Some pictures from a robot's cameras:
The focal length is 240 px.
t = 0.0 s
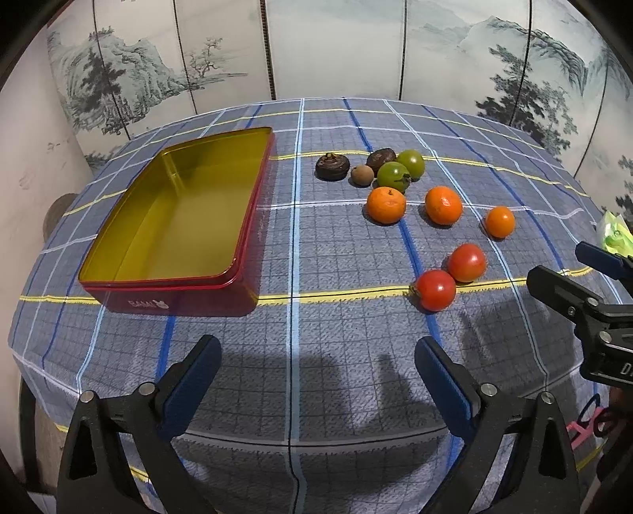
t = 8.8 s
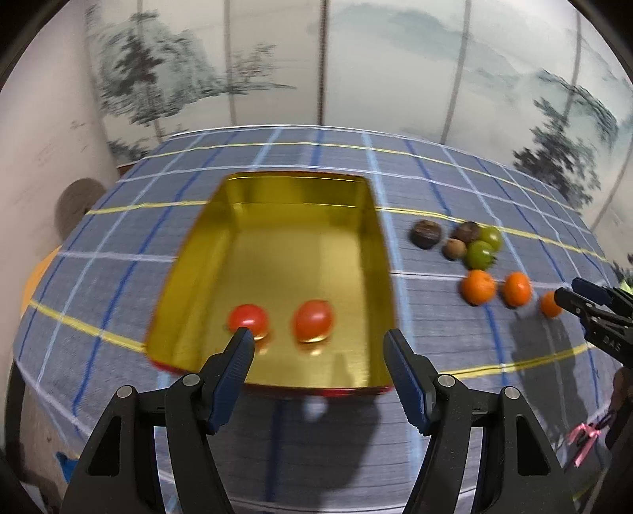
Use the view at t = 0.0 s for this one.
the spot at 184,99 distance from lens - 861 mm
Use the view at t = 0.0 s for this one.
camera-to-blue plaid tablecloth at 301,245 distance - 213 mm
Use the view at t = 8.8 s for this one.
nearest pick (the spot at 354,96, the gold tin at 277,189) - the gold tin at 277,189
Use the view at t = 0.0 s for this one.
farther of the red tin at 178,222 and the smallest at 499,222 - the red tin
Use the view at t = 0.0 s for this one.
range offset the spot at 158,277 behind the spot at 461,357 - 53 mm
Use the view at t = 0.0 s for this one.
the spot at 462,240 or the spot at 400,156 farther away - the spot at 400,156
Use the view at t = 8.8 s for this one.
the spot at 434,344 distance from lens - 192 mm
